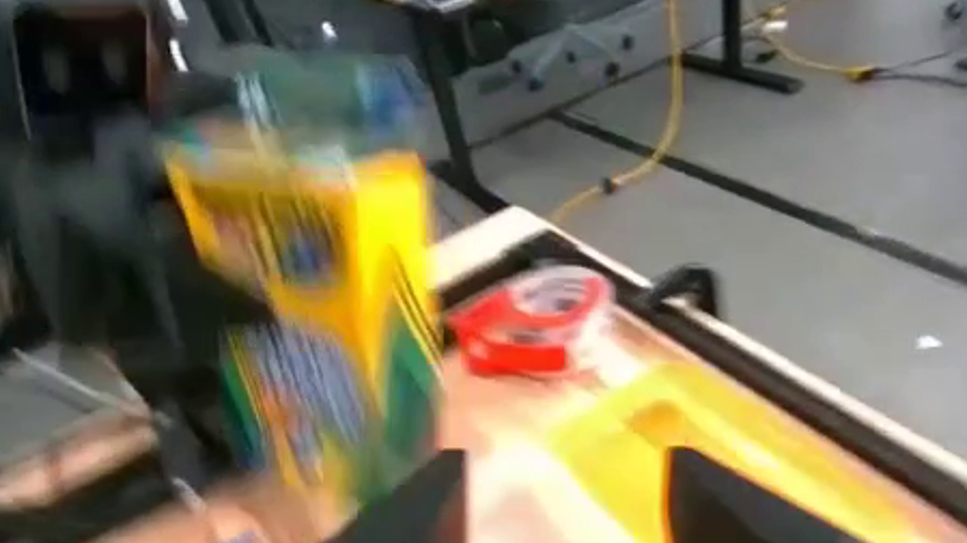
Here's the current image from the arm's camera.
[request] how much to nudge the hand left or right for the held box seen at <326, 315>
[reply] 0.065 m to the left
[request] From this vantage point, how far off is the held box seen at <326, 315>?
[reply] About 0.206 m
